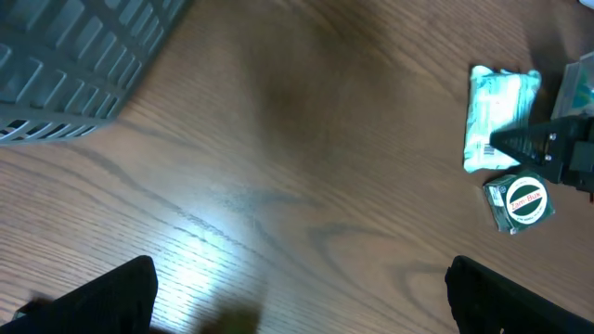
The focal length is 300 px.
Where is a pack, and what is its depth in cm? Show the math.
Location: (496, 117)
Edges: (467, 118), (526, 122)
Size in pixels = √((526 - 467)² + (122 - 118)²) = 59 px
Real size ≈ 7.4 cm
Depth = focal length × real size / size in pixels = 300 × 7.4 / 59 = 37.6 cm
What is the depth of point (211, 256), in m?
0.324
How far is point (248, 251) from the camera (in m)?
0.330
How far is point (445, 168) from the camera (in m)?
0.364
